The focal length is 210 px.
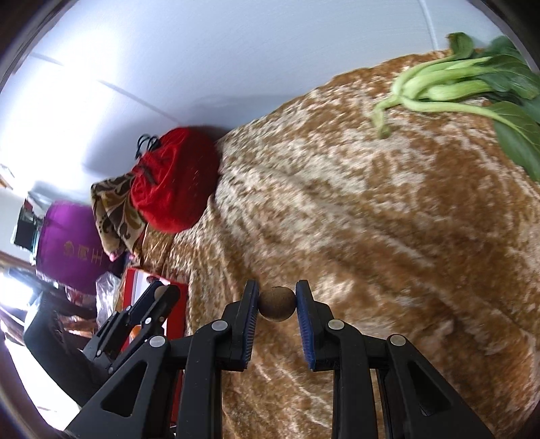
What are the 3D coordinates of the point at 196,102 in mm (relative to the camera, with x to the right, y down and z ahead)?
(-119, -196, 255)

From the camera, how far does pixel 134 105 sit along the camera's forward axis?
0.783 ft

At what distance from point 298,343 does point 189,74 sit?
1.126ft

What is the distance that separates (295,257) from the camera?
18.7 centimetres

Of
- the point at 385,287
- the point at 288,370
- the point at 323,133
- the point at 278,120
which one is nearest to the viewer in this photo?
the point at 385,287

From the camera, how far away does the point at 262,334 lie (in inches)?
7.38

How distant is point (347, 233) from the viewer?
146mm

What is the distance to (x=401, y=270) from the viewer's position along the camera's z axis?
0.420 ft

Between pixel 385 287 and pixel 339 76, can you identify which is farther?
pixel 339 76

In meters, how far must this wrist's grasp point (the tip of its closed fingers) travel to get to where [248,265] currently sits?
0.09

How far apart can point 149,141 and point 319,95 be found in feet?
0.86

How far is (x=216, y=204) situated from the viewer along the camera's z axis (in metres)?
0.28

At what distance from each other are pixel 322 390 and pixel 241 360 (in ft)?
0.40

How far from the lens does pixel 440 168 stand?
0.12m

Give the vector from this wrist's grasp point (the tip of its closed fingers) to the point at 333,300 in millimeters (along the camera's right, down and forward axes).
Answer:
(46, 20, 27)

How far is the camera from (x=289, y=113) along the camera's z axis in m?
0.24

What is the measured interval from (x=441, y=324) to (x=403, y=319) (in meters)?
0.03

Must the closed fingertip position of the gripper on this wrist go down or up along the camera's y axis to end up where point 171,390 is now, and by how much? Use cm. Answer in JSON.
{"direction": "down", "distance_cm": 2.1}

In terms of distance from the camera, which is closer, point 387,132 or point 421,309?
point 421,309

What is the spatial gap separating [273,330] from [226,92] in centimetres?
30.4

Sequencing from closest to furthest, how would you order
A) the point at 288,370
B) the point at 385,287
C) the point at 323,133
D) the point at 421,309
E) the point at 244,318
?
the point at 244,318, the point at 421,309, the point at 385,287, the point at 288,370, the point at 323,133

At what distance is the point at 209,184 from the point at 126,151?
289mm

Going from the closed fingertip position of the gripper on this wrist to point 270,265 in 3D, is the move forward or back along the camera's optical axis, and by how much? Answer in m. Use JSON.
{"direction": "forward", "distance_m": 0.072}

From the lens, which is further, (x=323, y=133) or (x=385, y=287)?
(x=323, y=133)

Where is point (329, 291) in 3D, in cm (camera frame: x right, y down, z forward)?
(4.4, 5.0, 16.1)

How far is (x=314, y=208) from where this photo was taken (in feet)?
0.54

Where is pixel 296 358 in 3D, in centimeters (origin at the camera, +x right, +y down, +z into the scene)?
(1.9, 11.4, 16.0)
